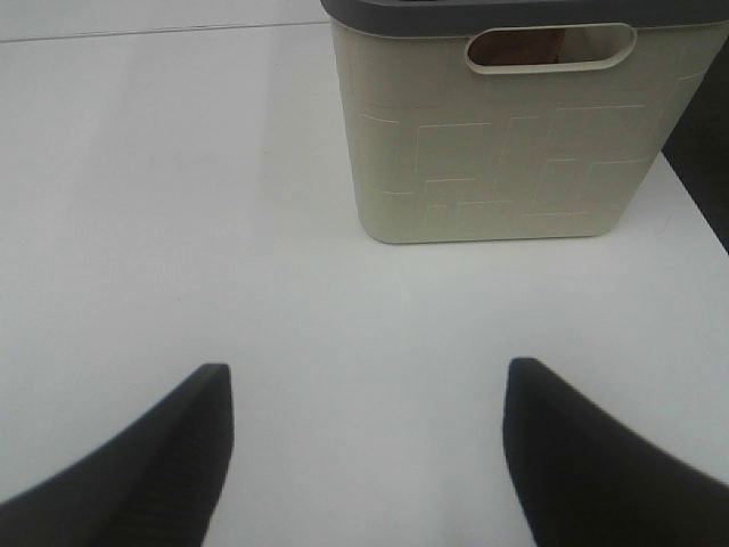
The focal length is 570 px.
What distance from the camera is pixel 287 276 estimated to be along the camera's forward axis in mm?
452

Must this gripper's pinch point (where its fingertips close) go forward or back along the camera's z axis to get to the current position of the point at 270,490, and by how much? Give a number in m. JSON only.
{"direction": "forward", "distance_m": 0.225}

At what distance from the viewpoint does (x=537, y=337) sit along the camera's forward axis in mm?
411

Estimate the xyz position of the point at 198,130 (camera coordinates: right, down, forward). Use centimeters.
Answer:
(-16.7, -12.4, 57.6)

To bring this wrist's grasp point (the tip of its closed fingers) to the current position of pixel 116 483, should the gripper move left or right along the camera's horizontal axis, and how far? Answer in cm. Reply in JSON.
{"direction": "left", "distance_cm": 3.2}

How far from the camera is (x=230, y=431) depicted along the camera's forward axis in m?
0.12

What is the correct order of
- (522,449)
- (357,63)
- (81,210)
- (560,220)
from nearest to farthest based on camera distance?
(522,449), (357,63), (560,220), (81,210)

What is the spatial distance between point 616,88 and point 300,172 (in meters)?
0.28

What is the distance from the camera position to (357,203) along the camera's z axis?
459 mm

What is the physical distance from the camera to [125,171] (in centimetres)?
53.8

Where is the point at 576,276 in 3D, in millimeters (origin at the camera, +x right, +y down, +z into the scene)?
(165, 17, 446)

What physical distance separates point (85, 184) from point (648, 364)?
1.608 ft

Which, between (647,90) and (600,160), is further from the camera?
(600,160)

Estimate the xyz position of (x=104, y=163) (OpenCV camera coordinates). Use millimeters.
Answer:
(-247, -86, 545)

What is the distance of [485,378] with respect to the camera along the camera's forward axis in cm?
39.1

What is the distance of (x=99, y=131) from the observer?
578mm

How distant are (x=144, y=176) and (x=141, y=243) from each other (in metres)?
0.09

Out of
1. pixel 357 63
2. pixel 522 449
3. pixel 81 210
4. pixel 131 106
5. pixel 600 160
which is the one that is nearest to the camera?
pixel 522 449

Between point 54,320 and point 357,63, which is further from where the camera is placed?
point 54,320

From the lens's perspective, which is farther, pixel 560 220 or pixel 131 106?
pixel 131 106

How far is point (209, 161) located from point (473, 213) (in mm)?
262

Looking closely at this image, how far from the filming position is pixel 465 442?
0.36m

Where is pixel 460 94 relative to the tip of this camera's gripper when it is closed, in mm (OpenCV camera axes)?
(58, -128, 226)

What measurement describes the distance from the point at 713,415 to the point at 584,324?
95 mm

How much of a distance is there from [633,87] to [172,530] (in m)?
0.35

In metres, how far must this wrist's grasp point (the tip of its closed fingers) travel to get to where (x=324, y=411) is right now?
0.27

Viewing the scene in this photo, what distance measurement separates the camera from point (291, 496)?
0.34 meters
